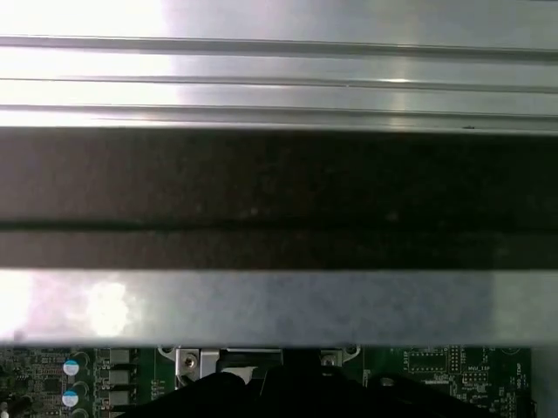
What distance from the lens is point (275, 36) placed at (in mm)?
199

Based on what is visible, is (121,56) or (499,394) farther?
(121,56)

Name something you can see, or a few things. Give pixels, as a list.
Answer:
- case wall [279,200]

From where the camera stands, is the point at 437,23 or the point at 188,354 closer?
the point at 188,354

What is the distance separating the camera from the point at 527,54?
0.200m

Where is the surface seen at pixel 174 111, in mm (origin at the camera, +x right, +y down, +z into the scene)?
(-61, -60, 205)

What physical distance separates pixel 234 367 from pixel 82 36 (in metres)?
0.202

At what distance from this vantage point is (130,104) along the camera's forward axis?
7.95 inches

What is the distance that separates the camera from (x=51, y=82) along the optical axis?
201 millimetres

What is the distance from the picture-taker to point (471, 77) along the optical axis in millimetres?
203

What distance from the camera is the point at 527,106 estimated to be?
205 mm

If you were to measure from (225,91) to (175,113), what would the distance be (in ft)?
0.107

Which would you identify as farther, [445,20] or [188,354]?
[445,20]

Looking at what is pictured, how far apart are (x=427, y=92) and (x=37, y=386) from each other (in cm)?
26.8

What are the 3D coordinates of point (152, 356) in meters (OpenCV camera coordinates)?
(-0.064, 0.074, 0.175)

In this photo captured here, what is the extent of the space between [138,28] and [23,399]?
8.16 inches

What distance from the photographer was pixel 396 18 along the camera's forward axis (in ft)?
0.655

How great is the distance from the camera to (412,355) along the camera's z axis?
0.587 feet
